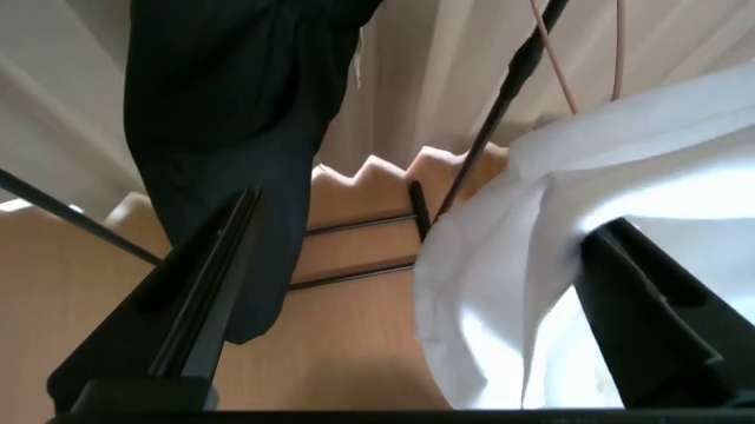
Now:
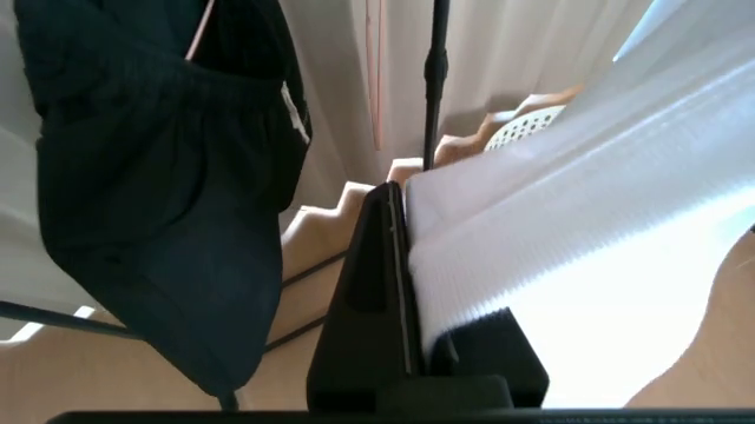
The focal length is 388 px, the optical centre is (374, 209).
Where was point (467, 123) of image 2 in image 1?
[512, 134]
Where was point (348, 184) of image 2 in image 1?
[371, 157]
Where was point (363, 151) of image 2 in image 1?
[401, 129]
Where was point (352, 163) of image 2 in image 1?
[383, 137]
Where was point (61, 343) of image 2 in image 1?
[43, 226]
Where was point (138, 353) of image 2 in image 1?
[116, 261]
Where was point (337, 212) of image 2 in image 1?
[352, 182]
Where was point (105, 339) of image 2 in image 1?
[87, 237]
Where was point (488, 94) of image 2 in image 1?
[540, 111]
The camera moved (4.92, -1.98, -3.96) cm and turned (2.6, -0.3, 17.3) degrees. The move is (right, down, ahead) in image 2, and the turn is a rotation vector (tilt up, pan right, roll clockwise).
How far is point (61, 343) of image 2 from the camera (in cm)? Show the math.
Same point in image 1: (43, 226)
Lens distortion: small
With the camera's turn undone = (43, 226) rotated by (-2.6, 0.3, -17.3) degrees = (66, 341)
Shift in x = 66 - 61 = 5 px, too small to triangulate
Depth ~ 128.8 cm
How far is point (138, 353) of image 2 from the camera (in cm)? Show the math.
Same point in image 1: (116, 261)
Lens distortion: small
With the camera's turn undone = (116, 261) rotated by (-2.6, 0.3, -17.3) degrees = (146, 354)
Shift in x = 146 - 138 = 8 px, too small to triangulate
Depth ~ 124.6 cm
